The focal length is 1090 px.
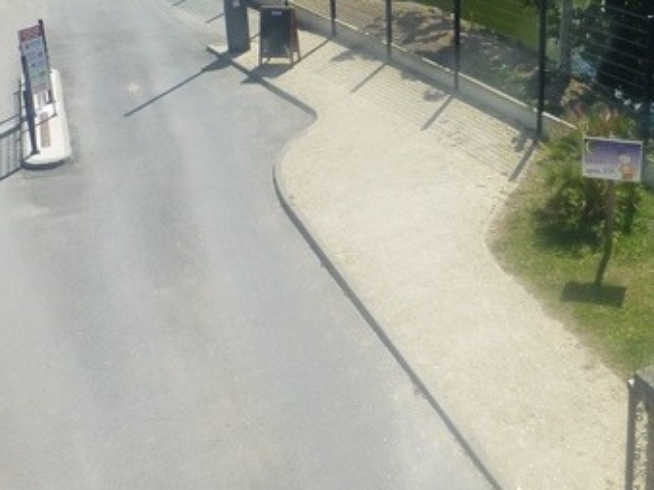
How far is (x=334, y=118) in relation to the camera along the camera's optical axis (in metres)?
15.7

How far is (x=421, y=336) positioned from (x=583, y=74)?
362 inches

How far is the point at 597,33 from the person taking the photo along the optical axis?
18.3 meters

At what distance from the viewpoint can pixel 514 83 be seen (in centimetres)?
1649

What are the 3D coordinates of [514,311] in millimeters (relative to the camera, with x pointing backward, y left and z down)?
(-10185, -1755, 617)

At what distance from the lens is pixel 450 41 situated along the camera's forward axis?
64.2ft

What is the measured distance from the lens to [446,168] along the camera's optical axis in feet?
44.7

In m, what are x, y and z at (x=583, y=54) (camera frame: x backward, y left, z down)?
(-17.59, -4.26, -3.14)

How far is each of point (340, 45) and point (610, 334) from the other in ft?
35.1

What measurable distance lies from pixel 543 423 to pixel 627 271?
2.84 m

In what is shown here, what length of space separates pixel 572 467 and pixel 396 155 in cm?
687

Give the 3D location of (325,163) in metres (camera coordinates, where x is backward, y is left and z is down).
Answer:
(-14.10, 0.02, -1.07)

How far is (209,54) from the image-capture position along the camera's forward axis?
760 inches

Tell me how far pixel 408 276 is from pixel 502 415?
2628 mm

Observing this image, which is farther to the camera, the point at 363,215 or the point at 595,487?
the point at 363,215

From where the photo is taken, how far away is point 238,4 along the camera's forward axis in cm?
1905

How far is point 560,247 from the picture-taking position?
1129 cm

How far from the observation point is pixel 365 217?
12441 mm

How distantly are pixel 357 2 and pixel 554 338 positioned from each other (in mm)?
13797
